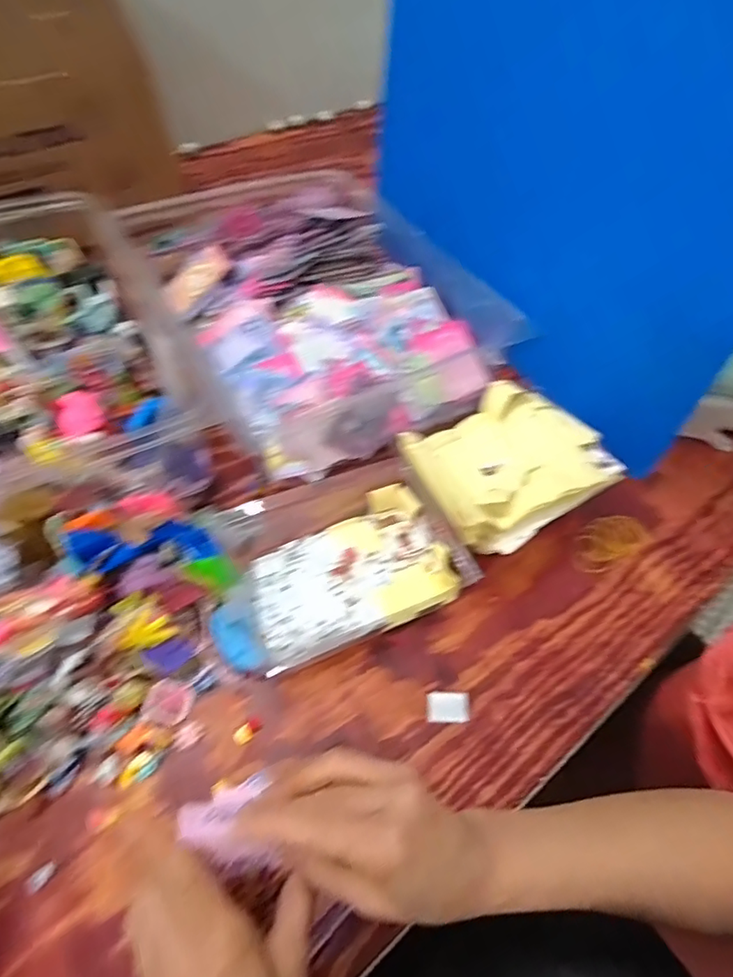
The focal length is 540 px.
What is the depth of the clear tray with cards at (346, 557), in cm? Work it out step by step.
Edge pixels: (209, 630), (450, 525)
Real span ≈ 25.6 cm
Span in pixels = sqrt((450 - 209)^2 + (630 - 525)^2) = 263 px
Depth = focal length * real span / span in pixels = 540 * 25.6 / 263 = 52.6 cm
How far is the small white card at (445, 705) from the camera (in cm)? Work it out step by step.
Edge pixels: (426, 707), (470, 707)
Real span ≈ 3.8 cm
Span in pixels = 470 - 426 = 44 px
Depth = focal length * real span / span in pixels = 540 * 3.8 / 44 = 46.6 cm
